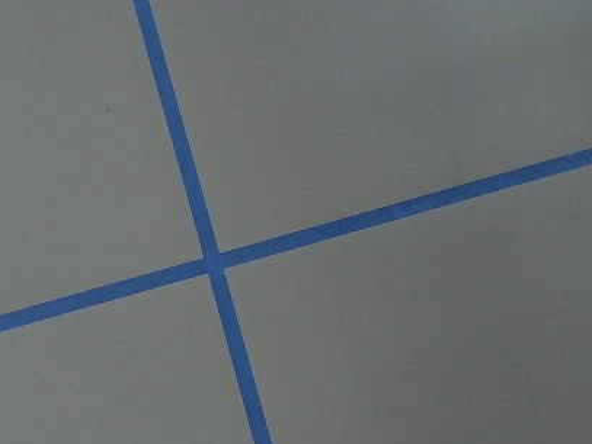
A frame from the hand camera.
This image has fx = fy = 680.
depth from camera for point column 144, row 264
It's about 16.4 inches away.
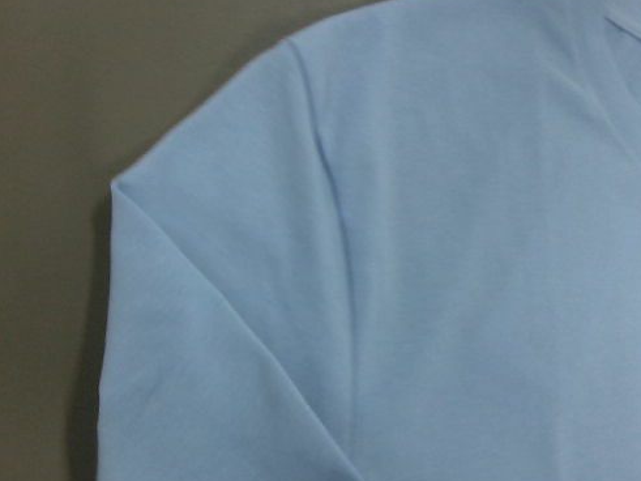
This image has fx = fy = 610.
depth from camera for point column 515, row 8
It's about 10.7 inches away.
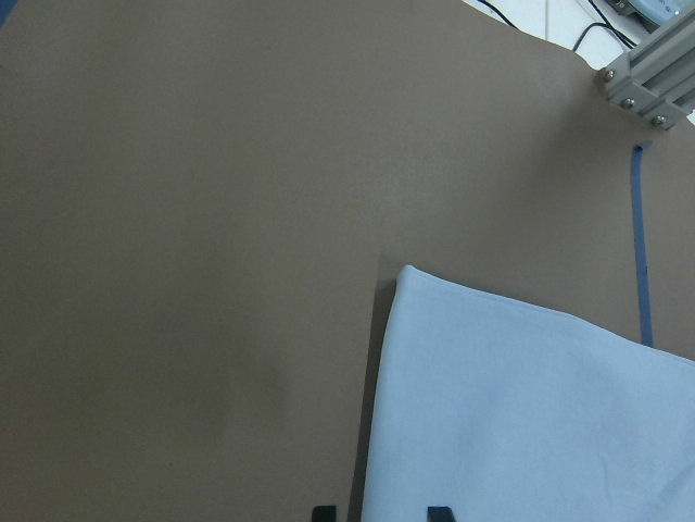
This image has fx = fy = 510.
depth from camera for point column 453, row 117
It's about 12.8 inches away.
